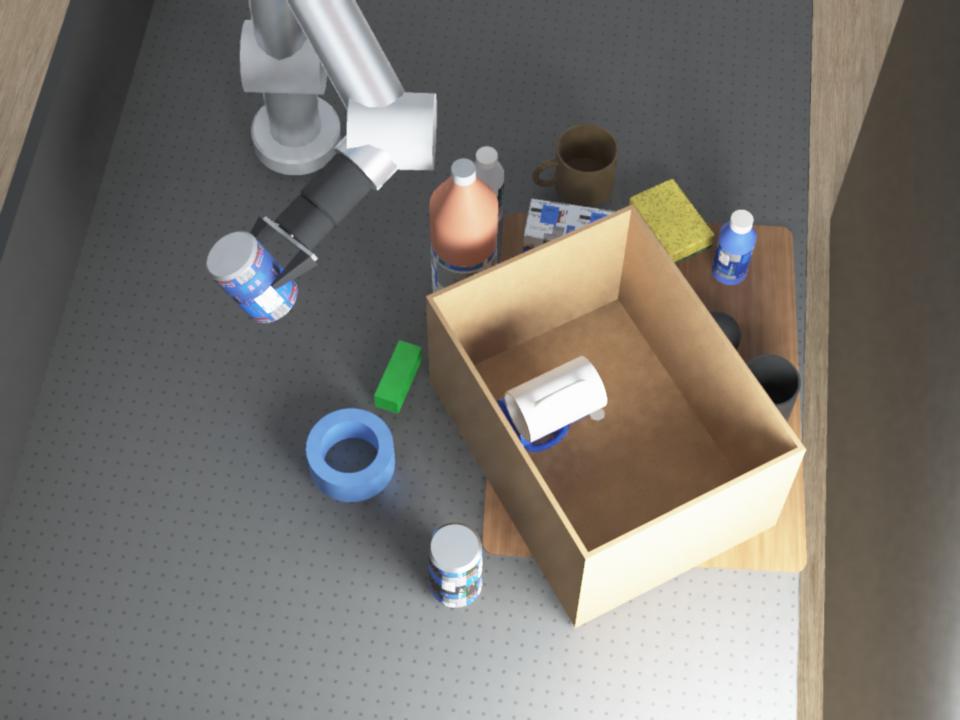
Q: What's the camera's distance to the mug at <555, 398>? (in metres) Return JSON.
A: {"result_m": 1.96}
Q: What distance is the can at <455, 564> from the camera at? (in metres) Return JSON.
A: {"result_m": 1.94}
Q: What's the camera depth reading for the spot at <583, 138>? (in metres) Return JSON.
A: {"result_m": 2.35}
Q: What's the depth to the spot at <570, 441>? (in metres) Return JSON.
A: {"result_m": 2.15}
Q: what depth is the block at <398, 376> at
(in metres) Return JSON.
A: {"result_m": 2.17}
